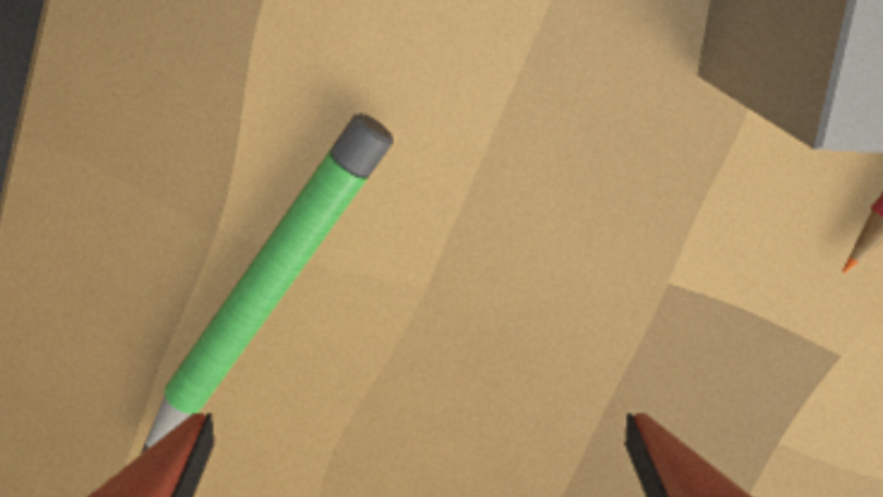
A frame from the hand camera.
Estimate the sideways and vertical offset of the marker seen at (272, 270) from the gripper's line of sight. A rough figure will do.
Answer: left by 4 centimetres, up by 0 centimetres
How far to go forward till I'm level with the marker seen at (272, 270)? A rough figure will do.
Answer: 6 centimetres
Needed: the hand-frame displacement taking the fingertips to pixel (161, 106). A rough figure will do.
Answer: left by 6 centimetres, up by 4 centimetres, forward by 7 centimetres
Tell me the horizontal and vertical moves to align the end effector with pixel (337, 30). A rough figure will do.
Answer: left by 2 centimetres, up by 6 centimetres
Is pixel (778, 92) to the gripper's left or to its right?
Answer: right
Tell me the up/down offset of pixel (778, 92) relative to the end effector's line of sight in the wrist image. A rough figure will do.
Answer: up by 5 centimetres
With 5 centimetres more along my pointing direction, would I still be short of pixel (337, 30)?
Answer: yes
